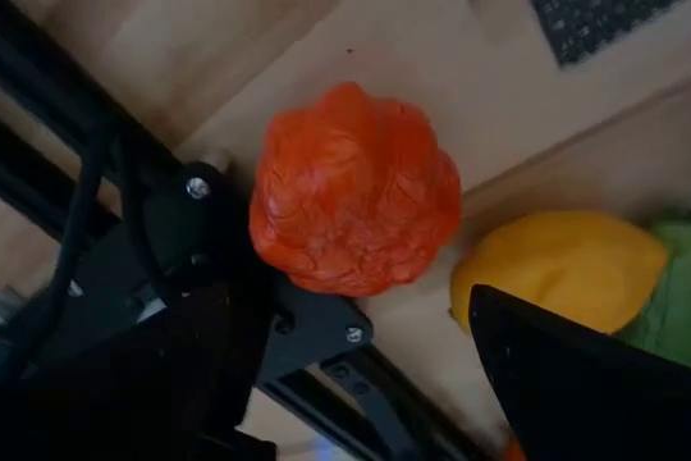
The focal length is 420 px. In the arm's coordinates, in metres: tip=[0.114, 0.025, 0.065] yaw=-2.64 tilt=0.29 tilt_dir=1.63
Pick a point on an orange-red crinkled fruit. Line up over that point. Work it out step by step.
Orange-red crinkled fruit: at (352, 190)
Spot straight below the gripper: (361, 241)
Error right in the picture ≈ -0.003 m
Error up in the picture ≈ 0.019 m
Picture right, in the arm's axes = (cos(yaw), sin(yaw)) = (cos(-2.64), sin(-2.64)) = (-0.877, -0.481)
Picture up, in the arm's axes = (-sin(yaw), cos(yaw)) = (0.481, -0.877)
Move = error right × picture right + error up × picture up = -0.003 × (-0.877, -0.481) + 0.019 × (0.481, -0.877) = (0.012, -0.015) m
New position = tip + move = (0.114, 0.025) + (0.012, -0.015) = (0.126, 0.010) m
Length of the move = √(0.012² + (-0.015)²) = 0.019 m
Lined up before the move (within 0.02 m)? 0.019 < 0.02, so yes
